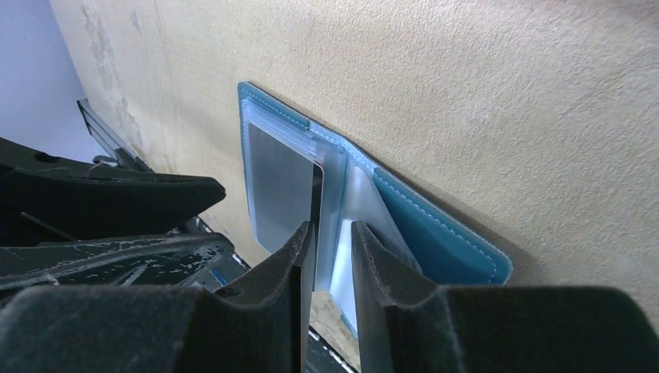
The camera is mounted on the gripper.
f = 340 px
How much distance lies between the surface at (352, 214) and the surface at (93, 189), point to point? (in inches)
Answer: about 4.8 inches
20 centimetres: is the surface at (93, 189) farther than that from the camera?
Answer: no
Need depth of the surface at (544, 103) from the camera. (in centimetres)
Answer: about 8.7 centimetres
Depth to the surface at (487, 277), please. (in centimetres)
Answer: about 11.5 centimetres
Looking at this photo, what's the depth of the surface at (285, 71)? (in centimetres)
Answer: about 15.8 centimetres
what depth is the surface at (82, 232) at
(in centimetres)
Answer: about 17.1 centimetres
